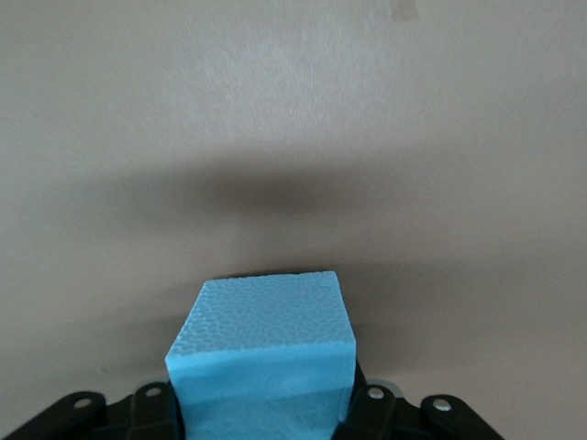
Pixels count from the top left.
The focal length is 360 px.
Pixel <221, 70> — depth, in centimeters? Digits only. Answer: 15.0
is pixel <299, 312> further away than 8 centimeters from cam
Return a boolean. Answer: True
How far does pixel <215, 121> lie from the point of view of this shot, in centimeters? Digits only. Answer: 15.5
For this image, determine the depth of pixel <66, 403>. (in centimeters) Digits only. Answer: 10.4
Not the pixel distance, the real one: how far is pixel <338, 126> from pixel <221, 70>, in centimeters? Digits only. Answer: 5.6
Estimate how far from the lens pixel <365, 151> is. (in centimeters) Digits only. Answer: 16.2
